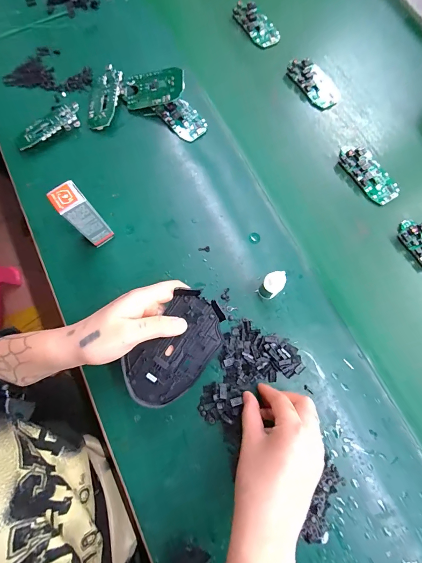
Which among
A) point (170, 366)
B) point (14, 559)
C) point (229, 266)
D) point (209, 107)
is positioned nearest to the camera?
point (14, 559)

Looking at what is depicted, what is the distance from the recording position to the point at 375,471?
0.315m

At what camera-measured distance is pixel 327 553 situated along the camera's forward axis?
0.975ft

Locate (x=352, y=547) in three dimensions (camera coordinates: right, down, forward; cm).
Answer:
(14.1, 26.6, 29.9)

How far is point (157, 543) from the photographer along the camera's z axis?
301 millimetres

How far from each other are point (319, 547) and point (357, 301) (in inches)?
10.35

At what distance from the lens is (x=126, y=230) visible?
39.0 cm

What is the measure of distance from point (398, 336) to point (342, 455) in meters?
0.152

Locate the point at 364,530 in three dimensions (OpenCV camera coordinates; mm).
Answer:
(155, 252, 303)

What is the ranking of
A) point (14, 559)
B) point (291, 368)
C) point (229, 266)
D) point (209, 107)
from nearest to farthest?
point (14, 559), point (291, 368), point (229, 266), point (209, 107)

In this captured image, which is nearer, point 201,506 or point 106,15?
point 201,506

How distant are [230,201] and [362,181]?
7.38 inches

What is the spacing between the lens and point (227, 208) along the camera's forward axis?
0.396m

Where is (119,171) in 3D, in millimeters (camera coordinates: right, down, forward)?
(-126, -152, 414)

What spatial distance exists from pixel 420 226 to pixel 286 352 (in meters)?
0.246

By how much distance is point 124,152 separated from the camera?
1.385 feet

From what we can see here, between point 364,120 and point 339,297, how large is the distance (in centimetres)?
28.0

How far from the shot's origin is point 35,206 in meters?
0.412

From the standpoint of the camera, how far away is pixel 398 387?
34.0 centimetres

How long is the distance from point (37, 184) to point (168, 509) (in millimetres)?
435

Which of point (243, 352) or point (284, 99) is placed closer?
point (243, 352)

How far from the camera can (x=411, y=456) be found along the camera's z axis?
31.6 centimetres

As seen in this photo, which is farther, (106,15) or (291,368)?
(106,15)
